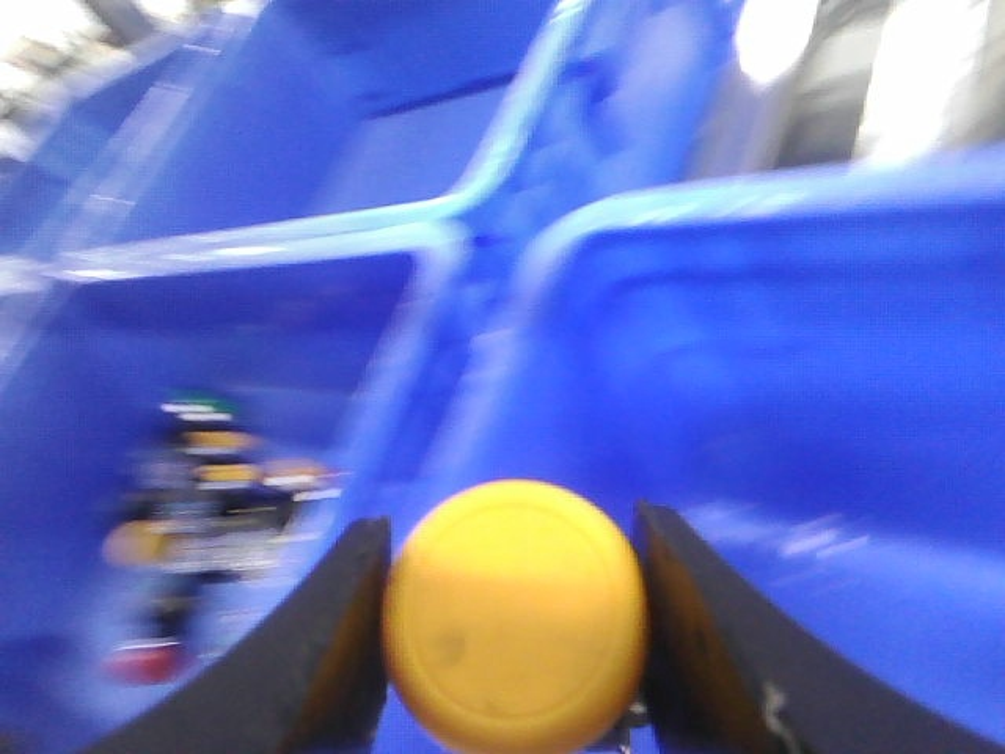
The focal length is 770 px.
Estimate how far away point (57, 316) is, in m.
0.59
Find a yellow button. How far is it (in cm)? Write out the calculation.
Location: (514, 600)
Opposite edges: (383, 617), (644, 617)
Apparent size = 644 − 383 = 261 px
Physical size ≈ 3.5 cm
Distance = focal length × physical size / apparent size = 770 × 3.5 / 261 = 10.3 cm
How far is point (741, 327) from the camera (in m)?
0.30
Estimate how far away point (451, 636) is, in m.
0.10
